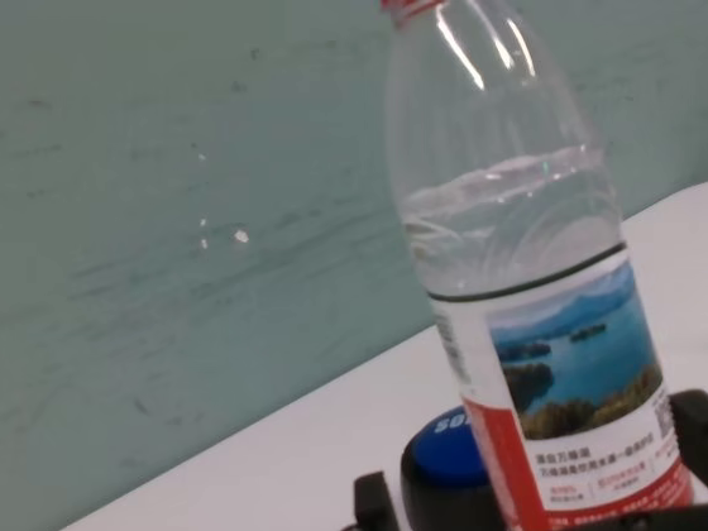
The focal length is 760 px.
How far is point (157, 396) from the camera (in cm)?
49.4
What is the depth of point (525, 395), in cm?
22.0
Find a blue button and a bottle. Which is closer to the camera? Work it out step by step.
Blue button: pixel (444, 448), depth: about 32.3 cm
Bottle: pixel (503, 192), depth: about 20.6 cm
Comparison: 20.6 < 32.3
Closer: bottle
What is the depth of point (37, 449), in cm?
46.0
